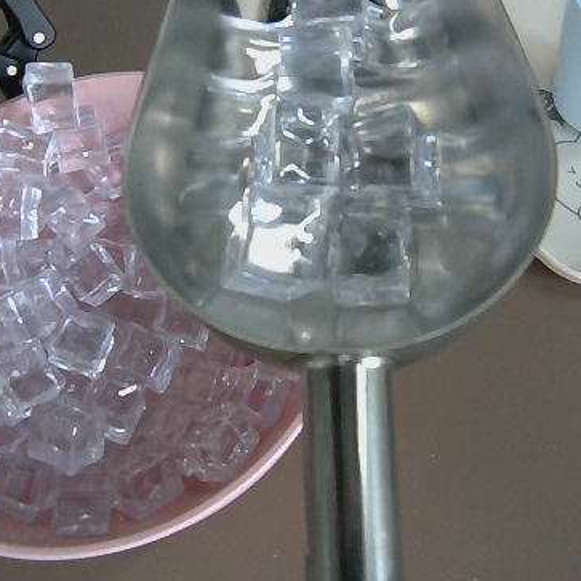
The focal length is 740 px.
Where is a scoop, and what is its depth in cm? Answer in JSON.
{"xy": [448, 66], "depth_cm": 17.0}
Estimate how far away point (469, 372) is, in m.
0.348
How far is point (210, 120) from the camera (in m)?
0.163
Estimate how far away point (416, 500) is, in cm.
32.1
